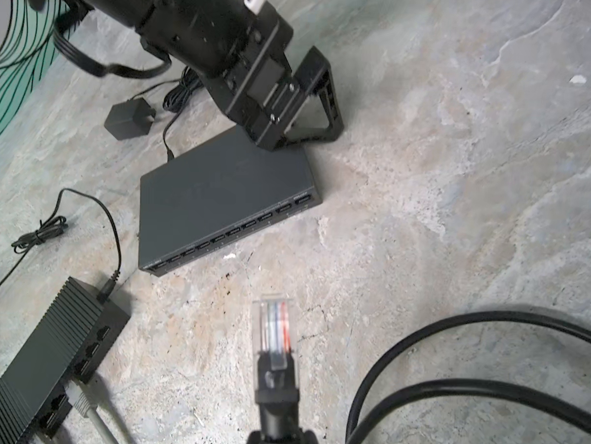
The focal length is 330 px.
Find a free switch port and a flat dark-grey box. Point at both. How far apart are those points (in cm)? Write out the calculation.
Free switch port: at (102, 334), depth ~ 28.0 cm
Flat dark-grey box: at (224, 207), depth ~ 27.0 cm
Gap across the image ~ 14.4 cm
Depth gap = 28.0 - 27.0 = 1.0 cm
Total distance = sqrt(gap across the image**2 + depth gap**2) = sqrt(14.4**2 + 1.0**2) = 14.4 cm
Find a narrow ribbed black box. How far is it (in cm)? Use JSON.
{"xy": [40, 382], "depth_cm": 26.6}
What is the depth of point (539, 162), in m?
0.213
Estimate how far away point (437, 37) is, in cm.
29.0
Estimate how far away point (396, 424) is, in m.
0.184
